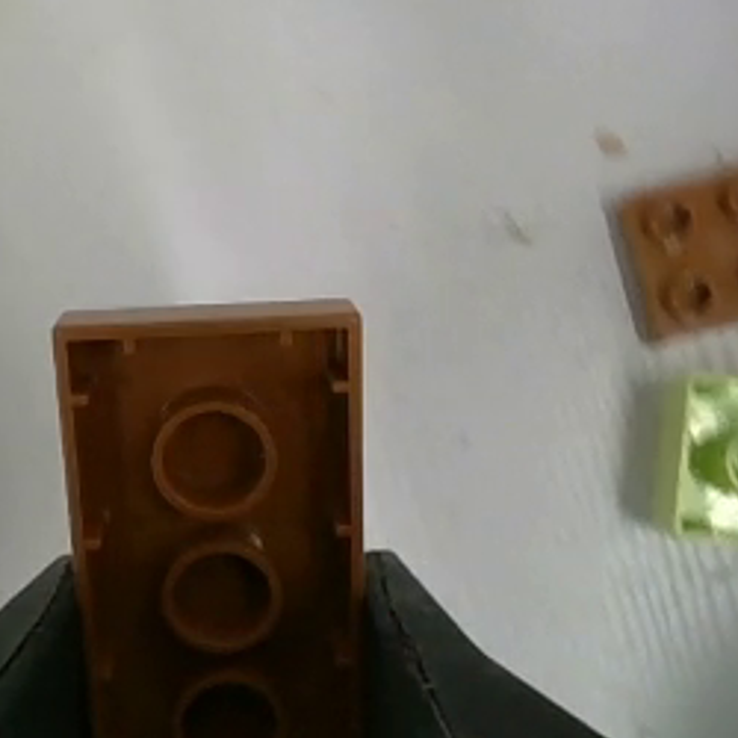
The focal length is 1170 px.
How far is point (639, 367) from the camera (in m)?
0.24
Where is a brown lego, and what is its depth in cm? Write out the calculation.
Pixel: (214, 420)
Opposite edges: (76, 584), (362, 571)
Apparent span = sqrt((362 - 76)**2 + (584 - 571)**2) = 286 px
True span ~ 3.1 cm
Depth = focal length * true span / apparent span = 1170 * 3.1 / 286 = 12.7 cm
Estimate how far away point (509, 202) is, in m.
0.25
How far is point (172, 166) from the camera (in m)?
0.26
